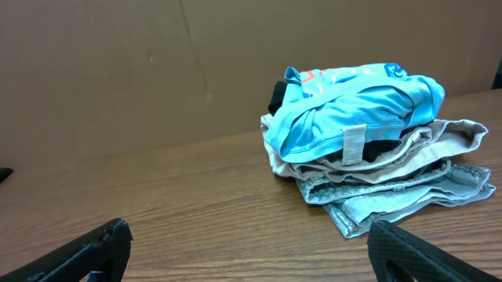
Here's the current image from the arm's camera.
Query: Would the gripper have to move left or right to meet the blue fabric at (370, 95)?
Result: The answer is right.
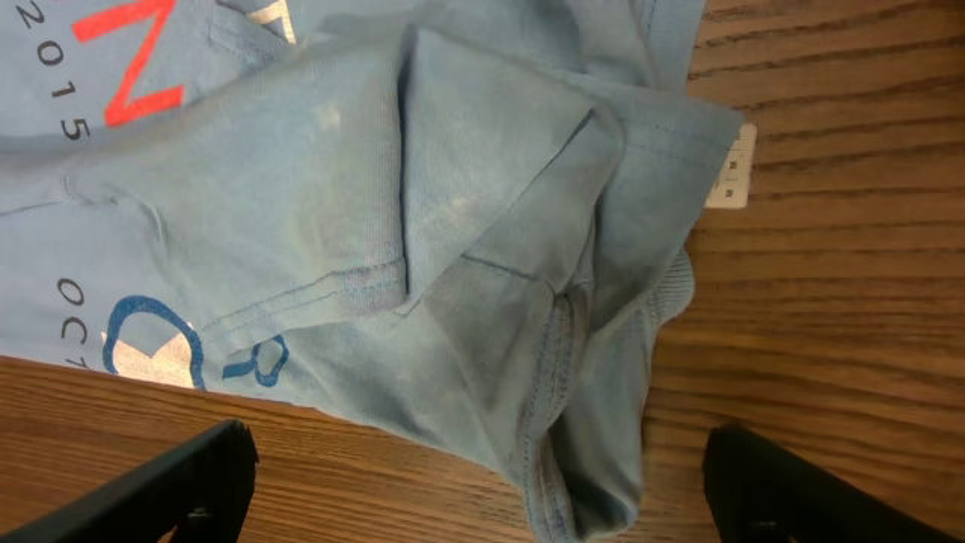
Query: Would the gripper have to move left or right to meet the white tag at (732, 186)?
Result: The answer is right.
